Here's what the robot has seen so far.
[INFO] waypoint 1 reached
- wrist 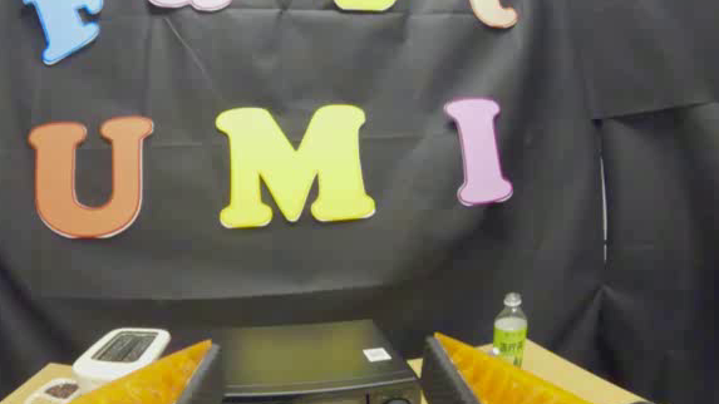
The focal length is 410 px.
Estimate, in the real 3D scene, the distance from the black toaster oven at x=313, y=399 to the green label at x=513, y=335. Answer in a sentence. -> distance from the black toaster oven at x=313, y=399 to the green label at x=513, y=335 is roughly 38.5 centimetres
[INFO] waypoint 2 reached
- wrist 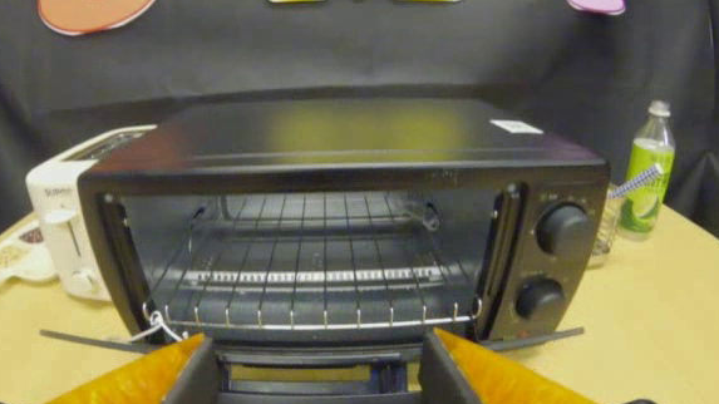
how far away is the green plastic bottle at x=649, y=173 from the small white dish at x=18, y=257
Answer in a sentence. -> Measured point to point, the small white dish at x=18, y=257 and the green plastic bottle at x=649, y=173 are 71.3 centimetres apart.
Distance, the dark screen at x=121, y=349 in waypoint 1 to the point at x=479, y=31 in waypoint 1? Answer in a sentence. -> A string stretched from the dark screen at x=121, y=349 in waypoint 1 to the point at x=479, y=31 in waypoint 1 would measure 123.3 centimetres.
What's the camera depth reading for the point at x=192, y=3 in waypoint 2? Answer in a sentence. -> The camera depth at the point at x=192, y=3 in waypoint 2 is 54.9 centimetres.
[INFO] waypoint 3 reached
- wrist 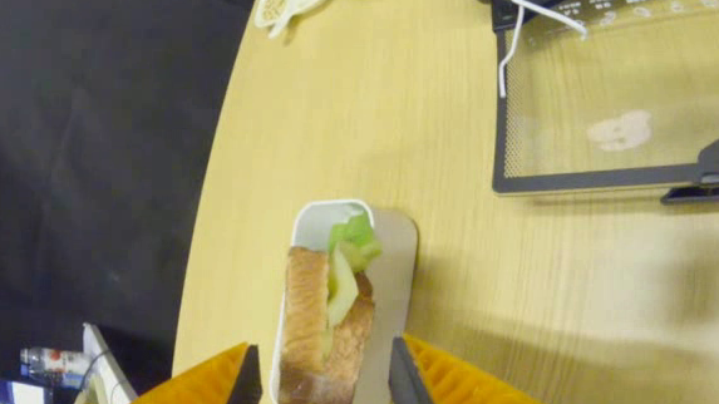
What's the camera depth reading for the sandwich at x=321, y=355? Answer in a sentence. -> The sandwich at x=321, y=355 is at a depth of 13.0 centimetres.
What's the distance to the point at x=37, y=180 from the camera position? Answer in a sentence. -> Along the camera's viewing axis, the point at x=37, y=180 is 58.8 centimetres out.
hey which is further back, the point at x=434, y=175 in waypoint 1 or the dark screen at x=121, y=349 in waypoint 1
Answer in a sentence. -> Of the point at x=434, y=175 in waypoint 1 and the dark screen at x=121, y=349 in waypoint 1, the one with the larger depth is the point at x=434, y=175 in waypoint 1.
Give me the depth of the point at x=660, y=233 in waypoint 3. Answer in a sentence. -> The depth of the point at x=660, y=233 in waypoint 3 is 15.1 centimetres.
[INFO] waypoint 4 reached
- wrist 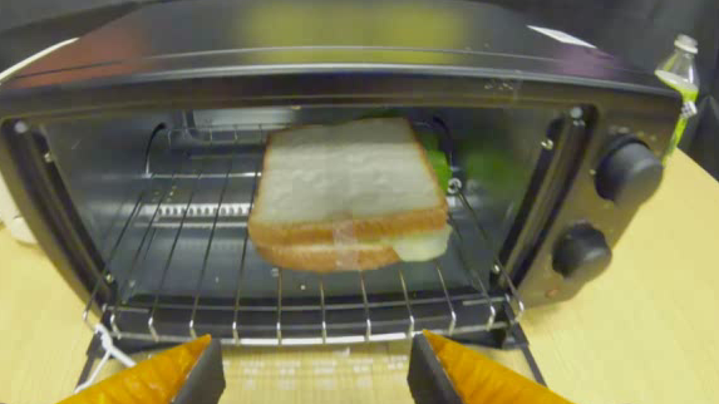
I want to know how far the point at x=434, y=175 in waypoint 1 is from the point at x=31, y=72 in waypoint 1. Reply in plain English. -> Straight-line distance, the point at x=434, y=175 in waypoint 1 to the point at x=31, y=72 in waypoint 1: 105.6 centimetres.
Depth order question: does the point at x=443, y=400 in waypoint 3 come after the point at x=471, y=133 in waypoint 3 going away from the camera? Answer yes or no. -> No.
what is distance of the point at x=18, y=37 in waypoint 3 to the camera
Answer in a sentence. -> The distance from the camera to the point at x=18, y=37 in waypoint 3 is 50.7 centimetres.
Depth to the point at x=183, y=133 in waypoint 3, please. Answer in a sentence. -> The camera depth at the point at x=183, y=133 in waypoint 3 is 76.4 centimetres.
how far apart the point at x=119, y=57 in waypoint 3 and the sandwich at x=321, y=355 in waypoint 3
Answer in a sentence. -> The distance of the point at x=119, y=57 in waypoint 3 from the sandwich at x=321, y=355 in waypoint 3 is about 78.3 centimetres.
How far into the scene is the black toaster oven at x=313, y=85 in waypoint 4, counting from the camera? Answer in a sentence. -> The depth of the black toaster oven at x=313, y=85 in waypoint 4 is 11.4 centimetres.
